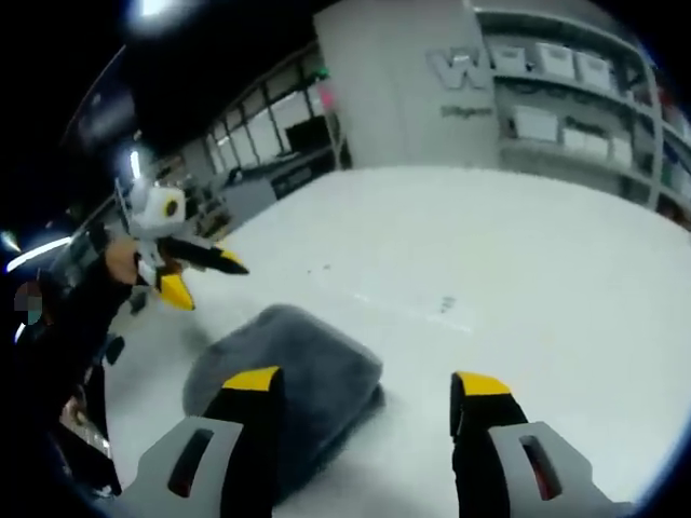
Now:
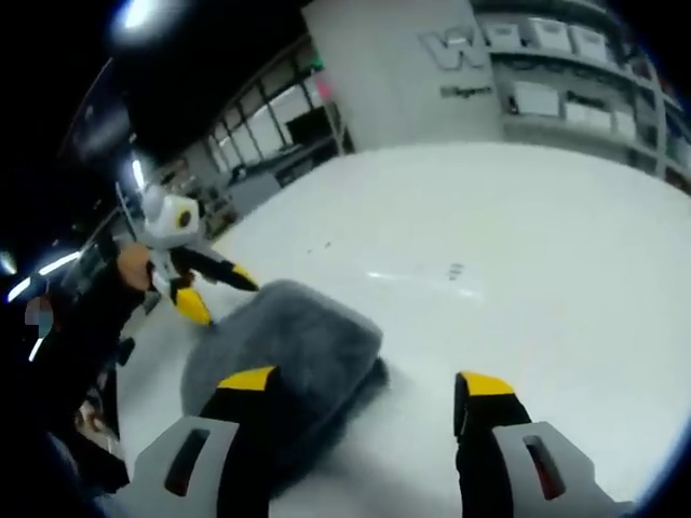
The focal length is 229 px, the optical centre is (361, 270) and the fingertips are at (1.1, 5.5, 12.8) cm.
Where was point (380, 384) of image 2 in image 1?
[379, 409]
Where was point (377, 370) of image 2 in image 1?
[376, 395]
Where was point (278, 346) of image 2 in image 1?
[282, 364]
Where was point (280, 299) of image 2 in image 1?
[281, 322]
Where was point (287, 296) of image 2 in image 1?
[289, 320]
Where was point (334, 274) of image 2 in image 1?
[333, 297]
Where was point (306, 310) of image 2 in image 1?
[308, 335]
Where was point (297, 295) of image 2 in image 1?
[299, 320]
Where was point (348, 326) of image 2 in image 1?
[352, 356]
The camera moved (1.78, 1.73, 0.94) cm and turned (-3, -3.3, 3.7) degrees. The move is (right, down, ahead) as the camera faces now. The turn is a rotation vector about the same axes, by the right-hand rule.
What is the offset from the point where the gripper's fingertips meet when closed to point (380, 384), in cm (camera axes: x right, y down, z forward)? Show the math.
Same point in image 1: (379, 409)
Lens distortion: too large to triangulate
Estimated depth ≈ 17.1 cm
Right of the camera ≈ 1.6 cm
Down from the camera ≈ 9.4 cm
From the fingertips = (right, down, depth) − fingertips = (1.6, 9.4, 17.1) − (1.1, 5.5, 12.8) = (0.5, 3.9, 4.3) cm
Between the fingers? no
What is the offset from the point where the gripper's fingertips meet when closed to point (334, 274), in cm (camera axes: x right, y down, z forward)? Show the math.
Same point in image 1: (333, 297)
Lens distortion: small
Without the rotation = (333, 297) rotated by (3, 3.3, -3.7) degrees = (348, 286)
Disparity in x = 348 − 334 = 14 px
Pixels from centre = 348 − 361 = -13 px
Depth = (focal length × move right − pixels from centre × move ahead) ÷ disparity = (229 × 1.78 − (-13) × 0.94) ÷ 14 = (407.62 − (-12.22)) ÷ 14 = 419.84 ÷ 14 = 30.0 cm
Right of the camera = (x − centre x) × depth ÷ focal length = (334 − 361) × 30.0 ÷ 229 = -3.5 cm
Down from the camera = (y − centre y) × depth ÷ focal length = (274 − 270) × 30.0 ÷ 229 = 0.5 cm
From the fingertips = (right, down, depth) − fingertips = (-3.5, 0.5, 30.0) − (1.1, 5.5, 12.8) = (-4.6, -5.0, 17.2) cm
Between the fingers? no
